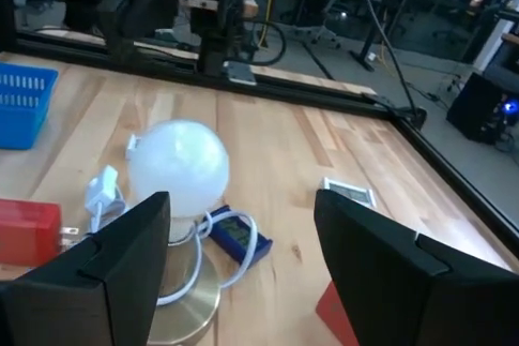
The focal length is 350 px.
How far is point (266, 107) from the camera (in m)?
0.622
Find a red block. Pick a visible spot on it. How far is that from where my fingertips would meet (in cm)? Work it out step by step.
Where the fingertips would meet: at (251, 211), depth ≈ 10.9 cm
Red block: at (13, 226), depth ≈ 24.7 cm
Forward = object depth − fingertip depth = 24.7 − 10.9 = 13.8 cm
Right of the fingertips ≈ -15.6 cm
Down from the fingertips ≈ 3.5 cm
Distance = √(forward² + right² + down²) = √(13.8² + (-15.6)² + 3.5²) = 21.1 cm
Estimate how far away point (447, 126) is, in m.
3.167
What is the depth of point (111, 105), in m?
0.514
